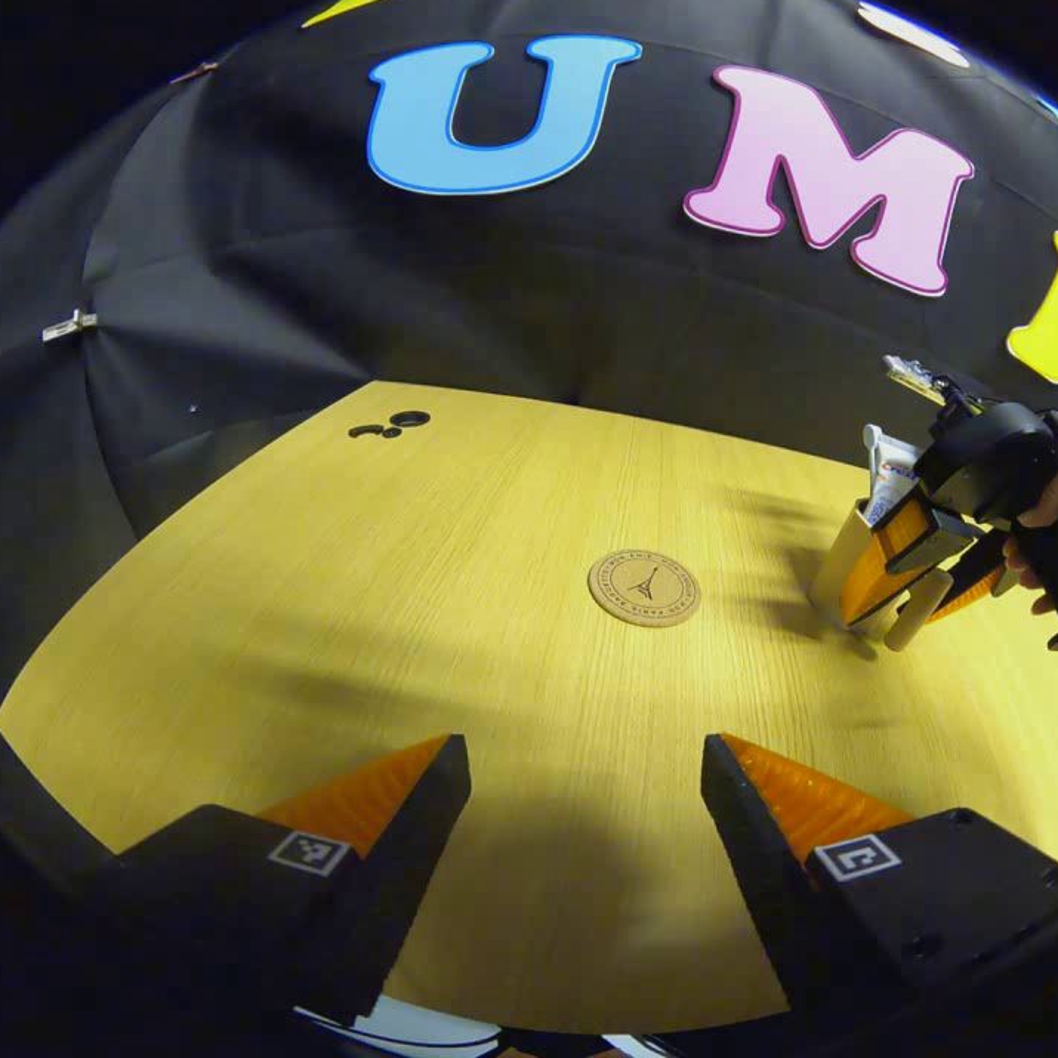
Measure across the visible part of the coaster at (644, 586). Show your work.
True size ≈ 9.2 cm
Edge pixels: (588, 574), (698, 601)
Apparent size = √((698 − 588)² + (601 − 574)²) = 113 px
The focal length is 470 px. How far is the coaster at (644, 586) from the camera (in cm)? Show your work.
Distance from the camera = focal length × true size ÷ apparent size = 470 × 9.2 ÷ 113 = 38.3 cm
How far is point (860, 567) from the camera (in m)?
0.31
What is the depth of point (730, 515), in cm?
49.0
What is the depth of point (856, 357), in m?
0.52
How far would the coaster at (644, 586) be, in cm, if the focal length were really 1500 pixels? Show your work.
Distance from the camera = focal length × true size ÷ apparent size = 1500 × 9.2 ÷ 113 = 122.1 cm
